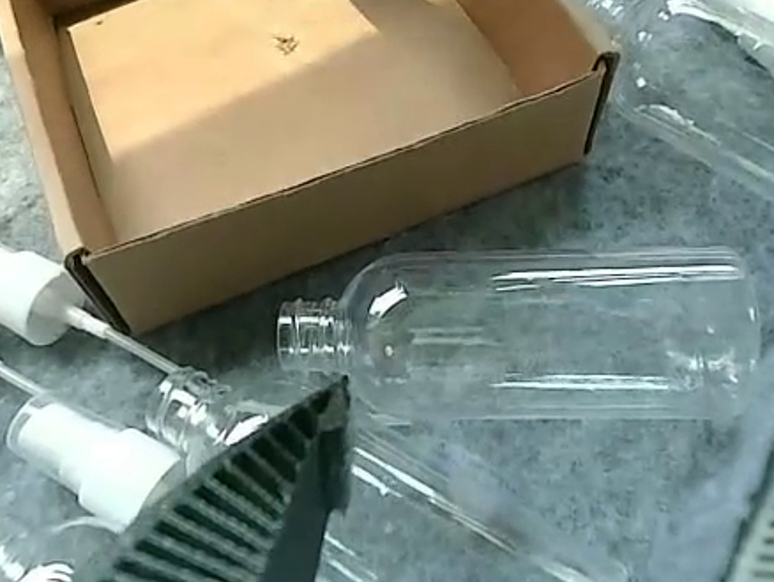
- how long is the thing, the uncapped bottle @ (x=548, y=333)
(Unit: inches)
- 5.2 in
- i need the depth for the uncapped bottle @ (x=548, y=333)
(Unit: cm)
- 22.0 cm
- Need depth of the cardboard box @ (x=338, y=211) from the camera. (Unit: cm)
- 21.5 cm
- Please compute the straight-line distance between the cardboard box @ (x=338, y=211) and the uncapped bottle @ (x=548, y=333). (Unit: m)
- 0.067 m
